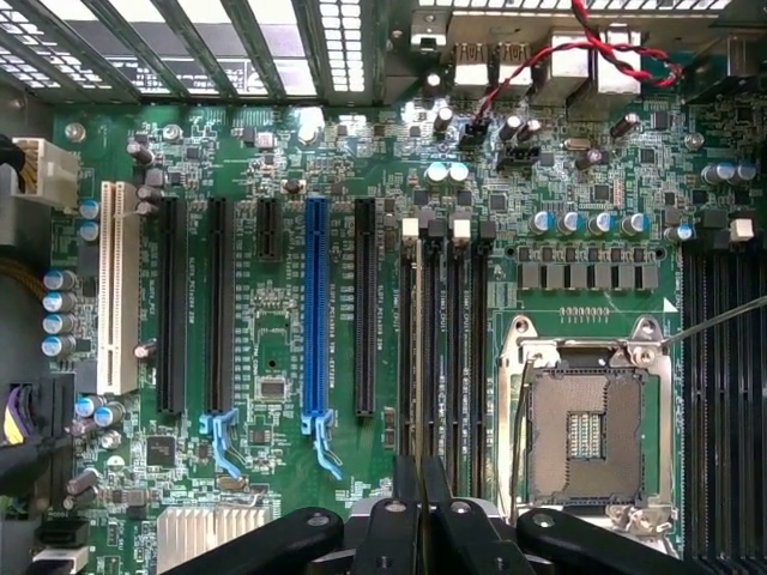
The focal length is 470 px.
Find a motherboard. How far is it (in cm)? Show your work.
Position in the image: (305, 296)
Opposite edges: (44, 341), (677, 329)
Size in the image = √((677 − 44)² + (341 − 329)²) = 633 px
Physical size ≈ 27.0 cm
Distance from the camera = focal length × physical size / size in the image = 470 × 27.0 / 633 = 20.0 cm
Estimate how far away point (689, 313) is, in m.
0.205
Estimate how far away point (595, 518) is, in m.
0.201
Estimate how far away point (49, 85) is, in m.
0.188
